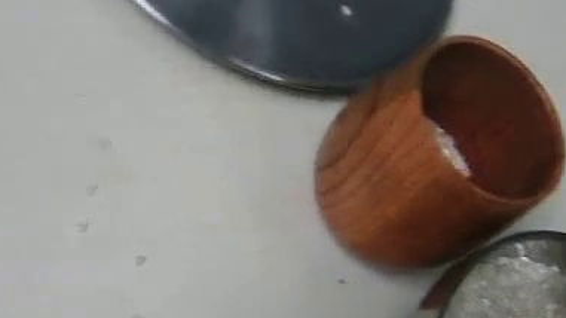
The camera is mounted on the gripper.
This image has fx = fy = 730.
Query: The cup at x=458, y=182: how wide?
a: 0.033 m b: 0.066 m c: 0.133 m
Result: b: 0.066 m
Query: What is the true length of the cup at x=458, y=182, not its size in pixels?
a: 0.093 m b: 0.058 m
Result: a: 0.093 m
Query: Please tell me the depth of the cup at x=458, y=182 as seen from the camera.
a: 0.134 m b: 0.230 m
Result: b: 0.230 m
